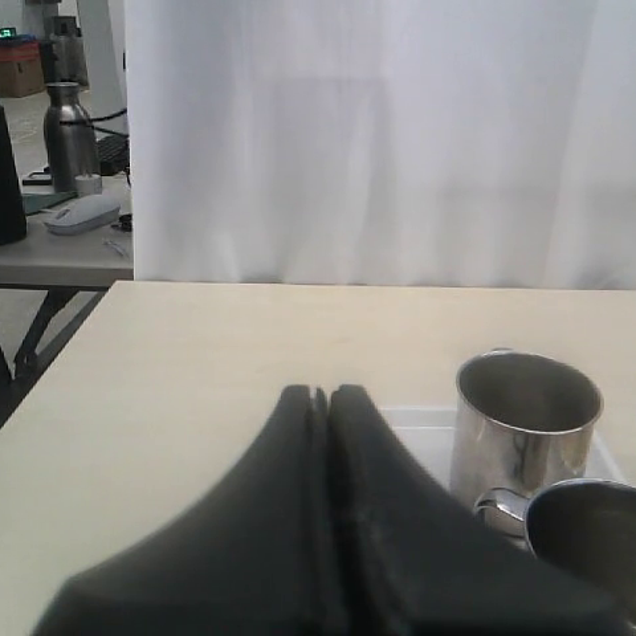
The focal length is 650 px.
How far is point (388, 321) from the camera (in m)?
0.642
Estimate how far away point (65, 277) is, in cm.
78.2
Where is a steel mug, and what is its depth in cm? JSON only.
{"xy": [528, 414], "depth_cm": 42.3}
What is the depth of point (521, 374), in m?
0.422
